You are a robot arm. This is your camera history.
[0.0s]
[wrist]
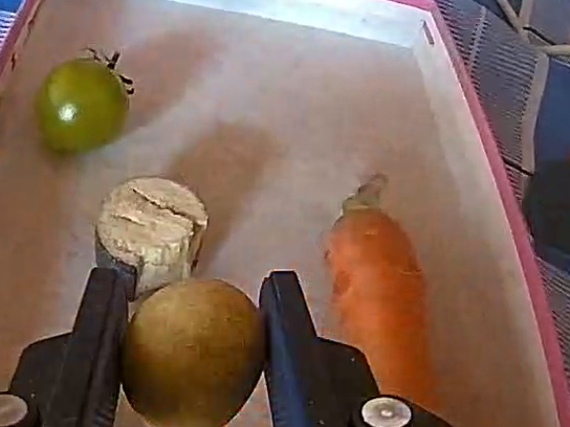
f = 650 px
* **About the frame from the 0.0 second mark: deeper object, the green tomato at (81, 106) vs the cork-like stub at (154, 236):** green tomato
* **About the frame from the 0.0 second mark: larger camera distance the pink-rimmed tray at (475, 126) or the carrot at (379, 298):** pink-rimmed tray
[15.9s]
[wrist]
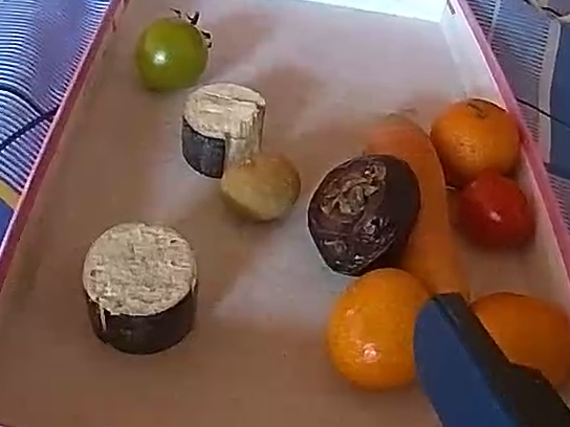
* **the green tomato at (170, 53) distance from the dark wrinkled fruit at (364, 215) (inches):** 4.5
